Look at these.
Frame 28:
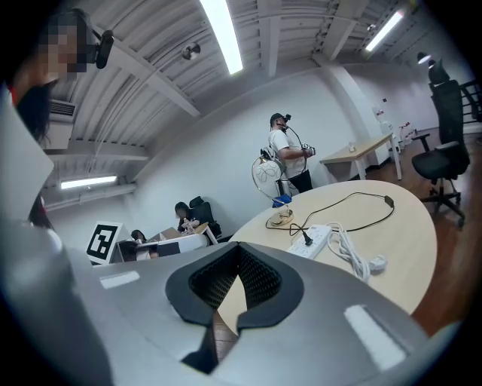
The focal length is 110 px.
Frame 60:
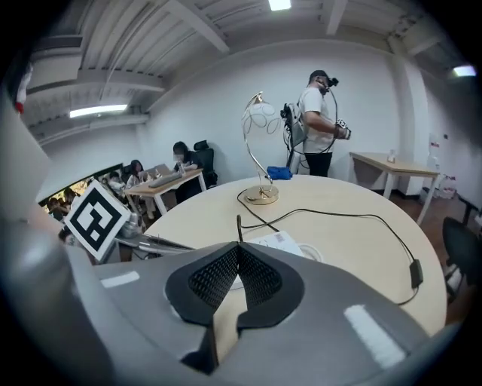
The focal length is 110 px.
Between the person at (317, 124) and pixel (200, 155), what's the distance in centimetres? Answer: 170.4
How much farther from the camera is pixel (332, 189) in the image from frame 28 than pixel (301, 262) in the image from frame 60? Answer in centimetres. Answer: 56.8
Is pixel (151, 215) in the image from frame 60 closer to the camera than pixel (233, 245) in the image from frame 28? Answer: No
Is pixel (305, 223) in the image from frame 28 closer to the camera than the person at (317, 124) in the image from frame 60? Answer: Yes
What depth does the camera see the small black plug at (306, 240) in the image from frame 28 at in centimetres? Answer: 32.4
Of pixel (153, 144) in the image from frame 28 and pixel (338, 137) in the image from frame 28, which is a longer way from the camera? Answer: pixel (153, 144) in the image from frame 28
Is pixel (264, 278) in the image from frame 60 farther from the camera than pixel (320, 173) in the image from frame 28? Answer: No
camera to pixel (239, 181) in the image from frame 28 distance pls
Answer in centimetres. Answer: 199.1
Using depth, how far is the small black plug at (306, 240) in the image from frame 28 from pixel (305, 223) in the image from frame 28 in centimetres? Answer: 18.0
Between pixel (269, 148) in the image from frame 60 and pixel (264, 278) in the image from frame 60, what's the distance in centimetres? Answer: 172.2
